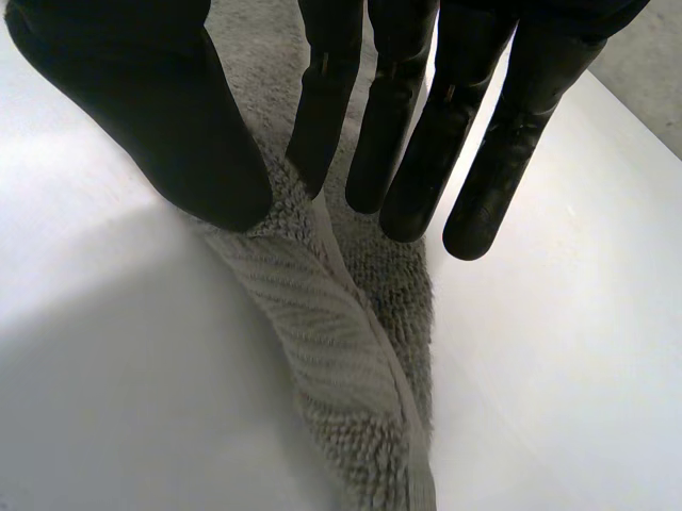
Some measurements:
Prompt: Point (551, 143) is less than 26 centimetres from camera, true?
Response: No.

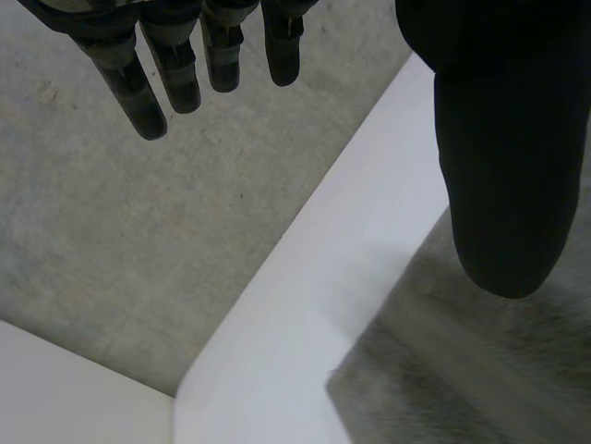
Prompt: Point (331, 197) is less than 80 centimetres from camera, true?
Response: Yes.

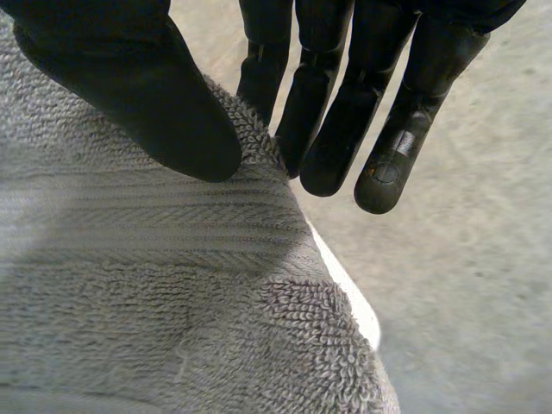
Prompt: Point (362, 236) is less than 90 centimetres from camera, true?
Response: Yes.

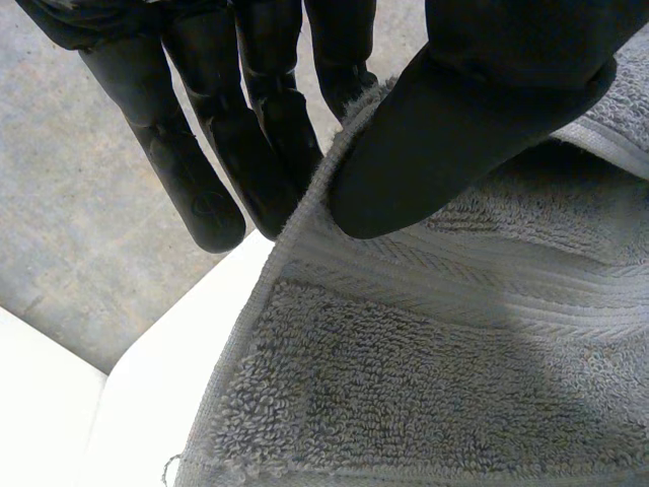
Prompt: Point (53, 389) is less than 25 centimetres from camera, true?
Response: No.

